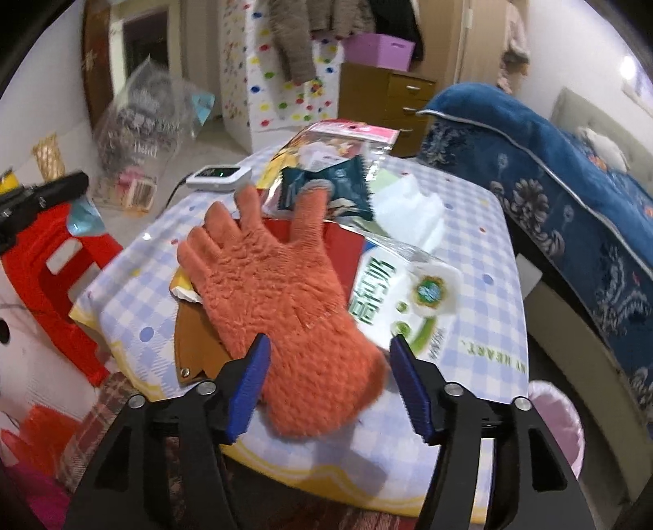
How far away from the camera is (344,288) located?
14.8 cm

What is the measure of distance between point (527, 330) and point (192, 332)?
72.3cm

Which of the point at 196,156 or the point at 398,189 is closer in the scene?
the point at 398,189

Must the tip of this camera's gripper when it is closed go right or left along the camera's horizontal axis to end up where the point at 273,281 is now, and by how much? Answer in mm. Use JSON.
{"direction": "left", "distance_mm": 34}

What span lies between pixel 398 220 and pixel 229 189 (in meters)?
0.23

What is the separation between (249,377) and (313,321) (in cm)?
4.9

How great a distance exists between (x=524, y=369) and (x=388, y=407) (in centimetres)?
14.4

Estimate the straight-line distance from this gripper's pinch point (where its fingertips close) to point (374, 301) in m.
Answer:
0.04

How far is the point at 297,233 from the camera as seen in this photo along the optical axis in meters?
0.15

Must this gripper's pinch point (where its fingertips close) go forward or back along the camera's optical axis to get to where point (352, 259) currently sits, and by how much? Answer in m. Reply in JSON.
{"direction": "forward", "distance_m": 0.025}

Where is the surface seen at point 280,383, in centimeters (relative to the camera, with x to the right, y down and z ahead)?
(-2.6, 5.6, 12.3)

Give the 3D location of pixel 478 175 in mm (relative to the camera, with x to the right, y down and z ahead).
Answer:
(347, -237, 478)

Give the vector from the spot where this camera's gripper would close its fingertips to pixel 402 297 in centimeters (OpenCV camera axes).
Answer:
(4.5, -2.4, 2.7)

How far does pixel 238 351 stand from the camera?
0.449 feet

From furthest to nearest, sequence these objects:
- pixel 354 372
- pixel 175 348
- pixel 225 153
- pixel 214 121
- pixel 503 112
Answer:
1. pixel 214 121
2. pixel 225 153
3. pixel 503 112
4. pixel 175 348
5. pixel 354 372

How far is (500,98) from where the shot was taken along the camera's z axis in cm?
33.1

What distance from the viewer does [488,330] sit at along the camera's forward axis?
0.617 feet

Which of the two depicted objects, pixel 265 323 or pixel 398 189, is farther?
pixel 398 189

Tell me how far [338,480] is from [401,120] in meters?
1.59

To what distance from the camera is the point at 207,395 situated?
6.8 centimetres

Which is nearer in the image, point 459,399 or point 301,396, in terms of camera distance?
point 459,399

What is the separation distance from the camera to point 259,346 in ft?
0.34

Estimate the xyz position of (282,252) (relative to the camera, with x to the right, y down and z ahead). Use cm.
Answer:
(-2.9, -1.5, 15.0)

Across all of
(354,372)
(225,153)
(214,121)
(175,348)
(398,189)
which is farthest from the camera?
(214,121)

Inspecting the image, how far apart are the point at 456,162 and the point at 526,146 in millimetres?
199

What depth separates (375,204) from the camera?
0.21 metres

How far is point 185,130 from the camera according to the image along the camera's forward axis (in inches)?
6.28
